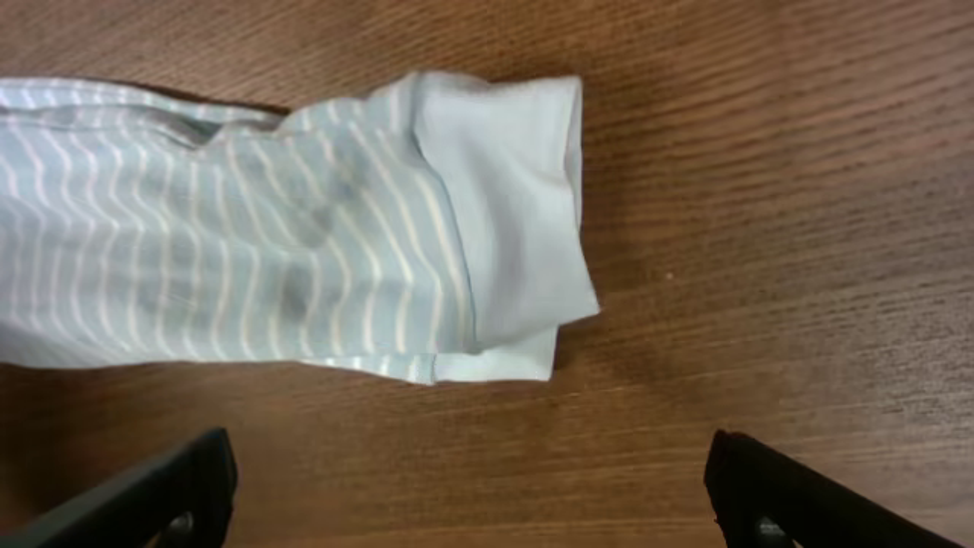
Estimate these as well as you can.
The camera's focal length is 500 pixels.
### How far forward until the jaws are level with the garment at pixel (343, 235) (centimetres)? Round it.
7 cm

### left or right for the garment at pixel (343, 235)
Left

